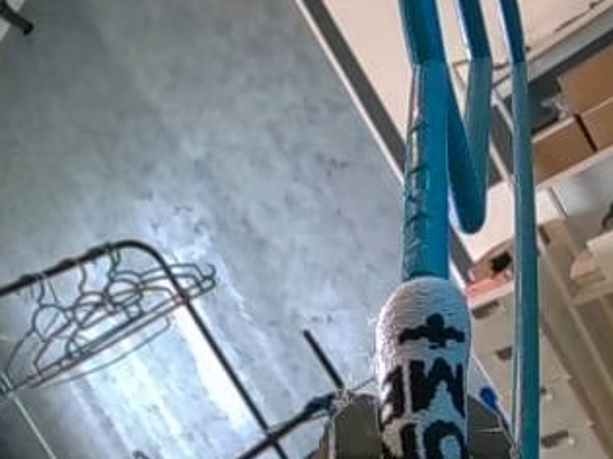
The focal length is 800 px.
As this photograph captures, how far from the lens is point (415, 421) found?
8.1cm

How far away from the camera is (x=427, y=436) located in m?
0.080

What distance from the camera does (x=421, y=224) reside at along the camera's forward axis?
0.100 metres

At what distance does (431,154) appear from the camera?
0.104 meters

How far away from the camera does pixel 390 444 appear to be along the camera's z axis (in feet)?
0.266
